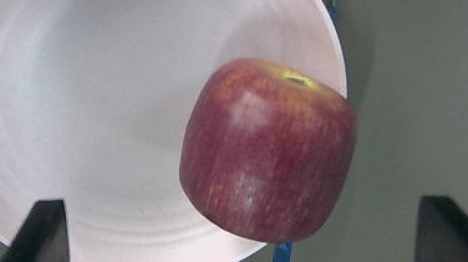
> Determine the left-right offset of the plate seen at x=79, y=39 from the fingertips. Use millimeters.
left by 73 mm
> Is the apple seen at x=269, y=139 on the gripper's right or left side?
right
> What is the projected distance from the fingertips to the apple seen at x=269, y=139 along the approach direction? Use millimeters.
around 73 mm
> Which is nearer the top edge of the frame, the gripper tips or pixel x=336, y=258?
the gripper tips
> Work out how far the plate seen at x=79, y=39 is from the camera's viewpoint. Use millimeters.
around 287 mm
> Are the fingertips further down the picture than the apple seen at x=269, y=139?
yes
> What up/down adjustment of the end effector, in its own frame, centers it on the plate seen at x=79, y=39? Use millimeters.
up by 29 mm
